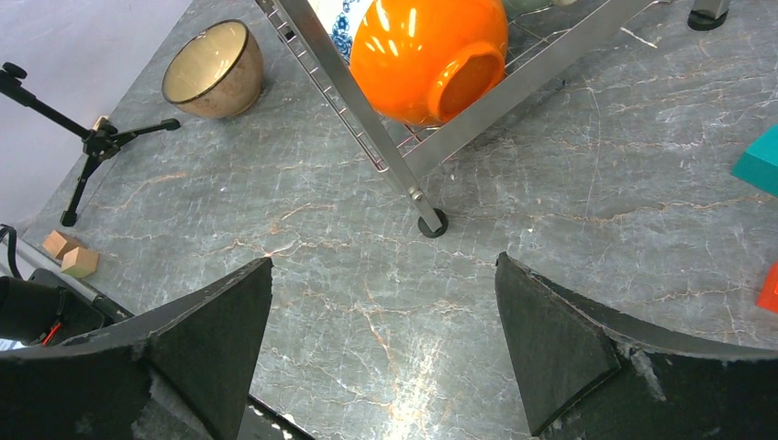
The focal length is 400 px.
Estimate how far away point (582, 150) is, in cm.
29.5
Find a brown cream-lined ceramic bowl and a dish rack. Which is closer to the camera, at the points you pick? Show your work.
Brown cream-lined ceramic bowl: at (193, 84), depth ≈ 49.8 cm
Dish rack: at (560, 43), depth ≈ 25.8 cm
Comparison: 25.8 < 49.8
Closer: dish rack
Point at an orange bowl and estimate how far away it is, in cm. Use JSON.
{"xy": [430, 43], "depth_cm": 23.0}
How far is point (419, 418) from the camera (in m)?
0.259
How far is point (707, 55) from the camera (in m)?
0.288
